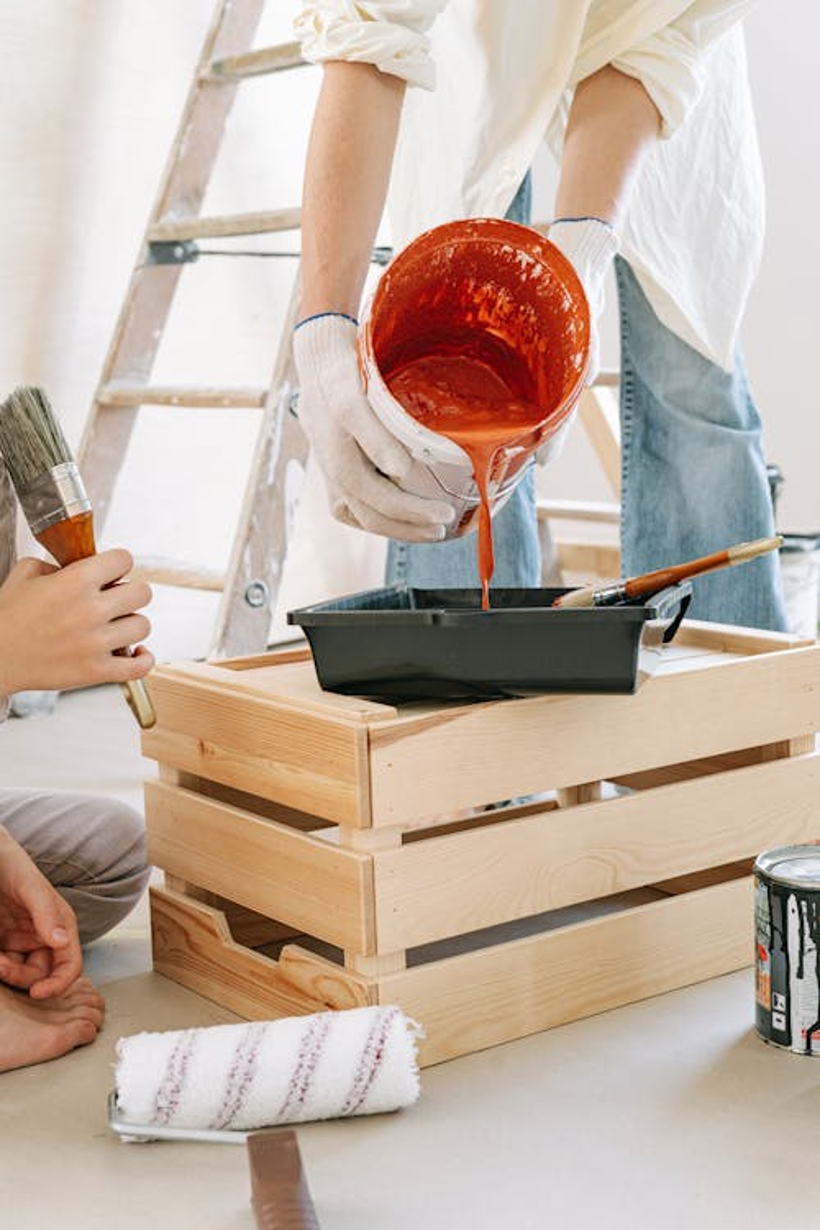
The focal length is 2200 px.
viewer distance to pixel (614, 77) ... 2.020 meters
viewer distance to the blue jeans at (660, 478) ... 2.247 meters
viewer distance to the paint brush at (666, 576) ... 1.684 meters
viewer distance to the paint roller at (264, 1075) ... 1.524 meters
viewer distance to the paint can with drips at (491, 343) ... 1.809 meters
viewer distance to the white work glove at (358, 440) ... 1.750 meters
